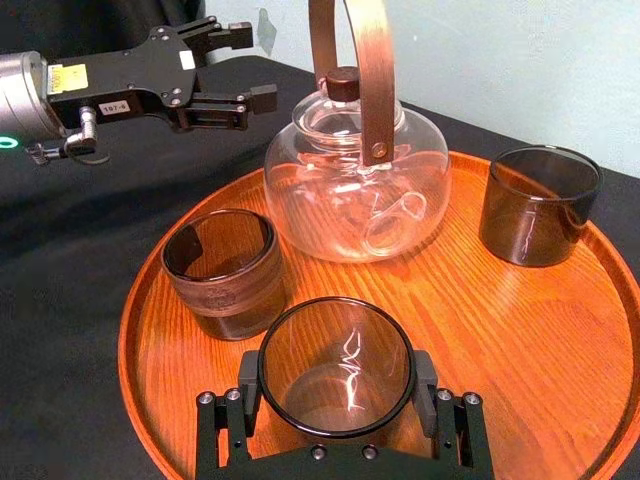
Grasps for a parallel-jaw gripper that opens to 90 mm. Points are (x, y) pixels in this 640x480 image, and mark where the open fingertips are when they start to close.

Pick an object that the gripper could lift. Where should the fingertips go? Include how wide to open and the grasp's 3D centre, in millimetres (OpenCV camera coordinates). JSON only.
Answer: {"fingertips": [[469, 195], [608, 219]], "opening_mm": 88, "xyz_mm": [147, -28, 272]}

